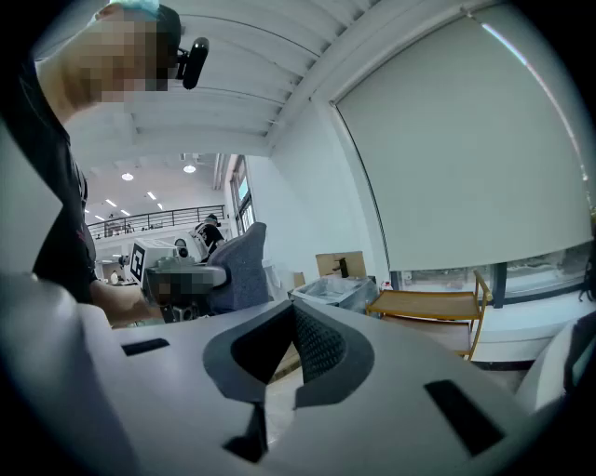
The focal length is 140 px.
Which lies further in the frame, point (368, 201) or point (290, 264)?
point (290, 264)

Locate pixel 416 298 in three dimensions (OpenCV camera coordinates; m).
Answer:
(0.795, 0.439, 0.706)

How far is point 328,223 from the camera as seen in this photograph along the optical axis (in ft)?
4.588

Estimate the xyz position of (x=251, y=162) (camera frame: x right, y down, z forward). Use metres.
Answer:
(-1.042, -1.662, 3.037)

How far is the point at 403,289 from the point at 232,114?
3040 millimetres

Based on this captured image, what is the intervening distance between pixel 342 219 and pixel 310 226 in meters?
0.465

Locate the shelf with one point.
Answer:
(427,302)

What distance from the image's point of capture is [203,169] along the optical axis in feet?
18.494

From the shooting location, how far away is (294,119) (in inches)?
62.65

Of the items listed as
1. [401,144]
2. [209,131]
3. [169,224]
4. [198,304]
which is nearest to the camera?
[198,304]

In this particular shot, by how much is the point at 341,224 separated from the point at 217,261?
1.210 m

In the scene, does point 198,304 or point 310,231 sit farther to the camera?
point 310,231

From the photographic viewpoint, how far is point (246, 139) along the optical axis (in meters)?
1.924

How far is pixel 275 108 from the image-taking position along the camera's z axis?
1586 millimetres

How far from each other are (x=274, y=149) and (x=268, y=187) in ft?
2.180

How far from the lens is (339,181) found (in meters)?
1.205

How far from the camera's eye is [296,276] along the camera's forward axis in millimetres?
2021

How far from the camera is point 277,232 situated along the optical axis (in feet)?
7.901
